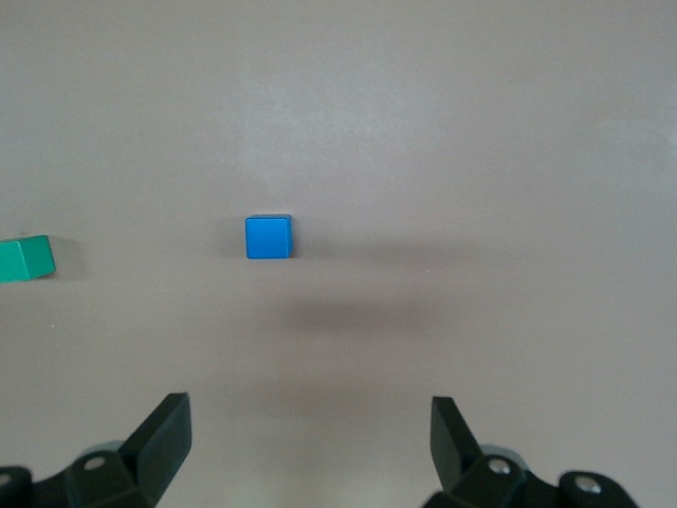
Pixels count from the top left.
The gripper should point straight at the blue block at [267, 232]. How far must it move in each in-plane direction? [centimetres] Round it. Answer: Aiming the tool tip at the blue block at [267, 232] without moving forward requires 7 centimeters left and 5 centimeters up.
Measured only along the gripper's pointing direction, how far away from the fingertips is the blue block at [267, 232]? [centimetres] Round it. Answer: The forward offset of the blue block at [267, 232] from the gripper's fingertips along the tool axis is 33 centimeters.
